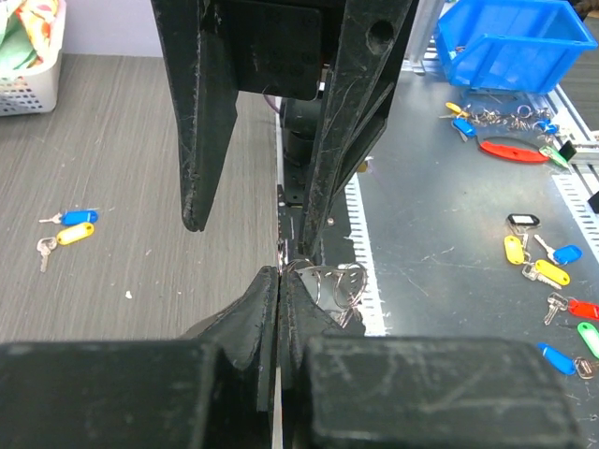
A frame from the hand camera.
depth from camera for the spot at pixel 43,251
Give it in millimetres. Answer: It's roughly 521 mm from the lens.
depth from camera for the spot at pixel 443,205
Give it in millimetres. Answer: It's roughly 634 mm from the lens.
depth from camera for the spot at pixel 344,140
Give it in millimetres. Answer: It's roughly 140 mm from the lens.
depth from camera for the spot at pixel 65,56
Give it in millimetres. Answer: It's roughly 764 mm from the lens.
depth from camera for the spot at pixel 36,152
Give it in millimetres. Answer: It's roughly 617 mm from the lens.
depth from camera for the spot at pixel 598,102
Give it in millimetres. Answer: It's roughly 2312 mm from the lens.
